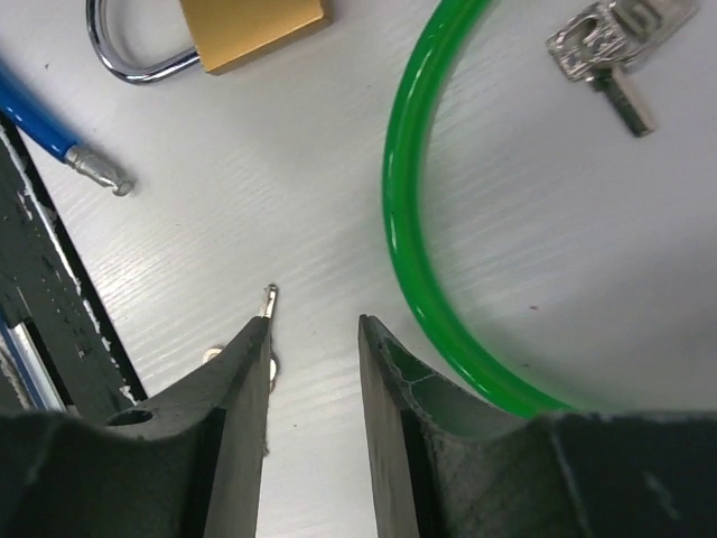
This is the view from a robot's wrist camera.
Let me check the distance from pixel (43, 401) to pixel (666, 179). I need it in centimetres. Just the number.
28.7
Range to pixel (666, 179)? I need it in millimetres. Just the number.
151
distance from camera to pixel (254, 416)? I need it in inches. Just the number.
4.3
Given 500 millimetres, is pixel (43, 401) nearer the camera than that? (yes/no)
yes
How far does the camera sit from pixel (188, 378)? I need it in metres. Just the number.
0.093
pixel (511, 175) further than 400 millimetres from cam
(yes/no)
no
